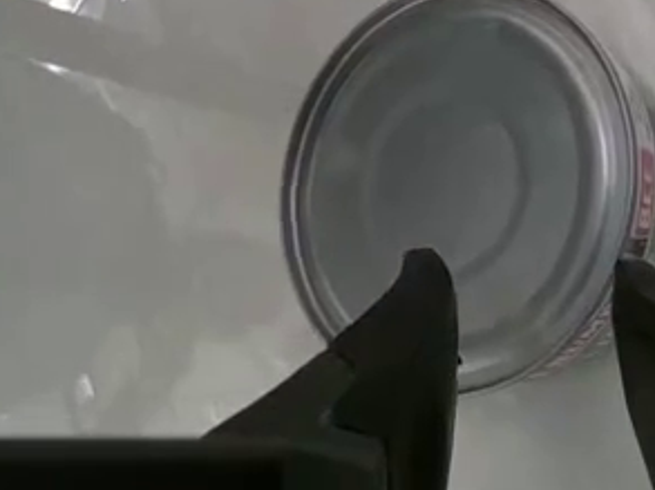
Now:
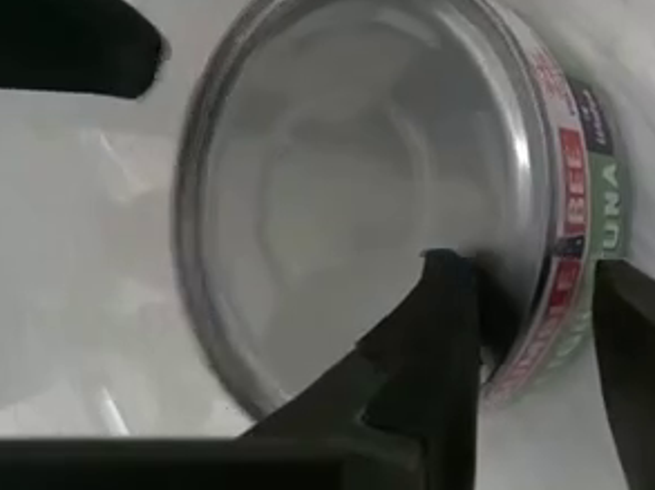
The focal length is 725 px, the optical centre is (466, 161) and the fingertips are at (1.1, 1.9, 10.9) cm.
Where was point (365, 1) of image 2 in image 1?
[491, 22]
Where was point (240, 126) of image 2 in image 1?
[355, 111]
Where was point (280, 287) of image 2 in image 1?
[370, 253]
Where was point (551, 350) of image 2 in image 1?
[603, 329]
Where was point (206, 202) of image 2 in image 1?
[314, 171]
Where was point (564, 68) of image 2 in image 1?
[644, 100]
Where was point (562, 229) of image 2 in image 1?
[634, 232]
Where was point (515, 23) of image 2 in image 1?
[615, 60]
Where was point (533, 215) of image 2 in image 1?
[611, 218]
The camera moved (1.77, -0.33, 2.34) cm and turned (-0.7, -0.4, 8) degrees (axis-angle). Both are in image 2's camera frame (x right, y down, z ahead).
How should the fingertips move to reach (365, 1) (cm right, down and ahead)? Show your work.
In image 1: (491, 22)
Lens distortion: small
With the camera's turn undone = (491, 22) rotated by (0.7, 0.4, -8) degrees = (476, 10)
Disparity in x = 476 - 365 = 111 px
Pixels from centre = 476 - 466 = 10 px
Depth = (focal length * move right - pixels from centre * move ahead) / disparity = (725 * 1.77 - 10 * 2.34) / 111 = (1283.25 - 23.4) / 111 = 1259.85 / 111 = 11.3 cm
Right of the camera = (x - centre x) * depth / focal length = (365 - 466) * 11.3 / 725 = -1.6 cm
Down from the camera = (y - centre y) * depth / focal length = (1 - 161) * 11.3 / 725 = -2.5 cm
From the fingertips = (right, down, depth) - fingertips = (-1.6, -2.5, 11.3) - (1.1, 1.9, 10.9) = (-2.7, -4.4, 0.4) cm
Between the fingers? no
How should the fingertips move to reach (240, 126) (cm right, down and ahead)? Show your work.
In image 1: (355, 111)
Lens distortion: small
With the camera's turn undone = (355, 111) rotated by (0.7, 0.4, -8) degrees = (354, 118)
Disparity in x = 354 - 240 = 114 px
Pixels from centre = 354 - 466 = -112 px
Depth = (focal length * move right - pixels from centre * move ahead) / disparity = (725 * 1.77 - (-112) * 2.34) / 114 = (1283.25 - (-262.08)) / 114 = 1545.33 / 114 = 13.6 cm
Right of the camera = (x - centre x) * depth / focal length = (240 - 466) * 13.6 / 725 = -4.2 cm
Down from the camera = (y - centre y) * depth / focal length = (126 - 161) * 13.6 / 725 = -0.7 cm
From the fingertips = (right, down, depth) - fingertips = (-4.2, -0.7, 13.6) - (1.1, 1.9, 10.9) = (-5.3, -2.6, 2.7) cm
Between the fingers? no
